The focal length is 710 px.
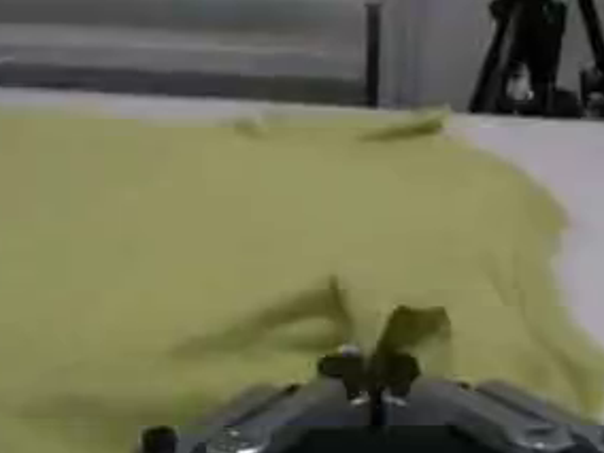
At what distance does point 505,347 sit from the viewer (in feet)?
0.982

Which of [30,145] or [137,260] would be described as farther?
[30,145]

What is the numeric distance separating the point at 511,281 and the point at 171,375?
0.174 m

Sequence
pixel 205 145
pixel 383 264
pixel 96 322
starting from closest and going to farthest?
pixel 96 322 → pixel 383 264 → pixel 205 145

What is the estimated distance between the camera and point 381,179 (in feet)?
1.559

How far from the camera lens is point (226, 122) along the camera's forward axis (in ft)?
1.938

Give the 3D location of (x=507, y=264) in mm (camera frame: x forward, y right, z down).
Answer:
(368, 109, 20)

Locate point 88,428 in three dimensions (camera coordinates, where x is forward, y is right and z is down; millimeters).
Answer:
(266, -78, 74)

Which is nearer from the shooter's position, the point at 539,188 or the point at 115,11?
the point at 539,188

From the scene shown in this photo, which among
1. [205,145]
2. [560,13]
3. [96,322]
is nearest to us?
[96,322]

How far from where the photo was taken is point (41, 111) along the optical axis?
61.0 centimetres

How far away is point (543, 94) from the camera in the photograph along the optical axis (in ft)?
3.386

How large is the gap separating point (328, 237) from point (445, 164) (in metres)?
0.135

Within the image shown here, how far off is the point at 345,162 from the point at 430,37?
1055mm

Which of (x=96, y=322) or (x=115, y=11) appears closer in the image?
(x=96, y=322)

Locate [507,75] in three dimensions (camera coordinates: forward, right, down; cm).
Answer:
(110.6, 33.0, -24.2)

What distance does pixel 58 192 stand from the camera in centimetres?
46.5

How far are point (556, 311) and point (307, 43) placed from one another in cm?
86.9

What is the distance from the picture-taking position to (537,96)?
1036 millimetres

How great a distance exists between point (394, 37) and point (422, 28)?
0.320 feet

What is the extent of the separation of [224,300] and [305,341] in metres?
0.050

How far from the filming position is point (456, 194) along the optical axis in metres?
0.449

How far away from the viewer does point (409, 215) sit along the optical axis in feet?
1.389
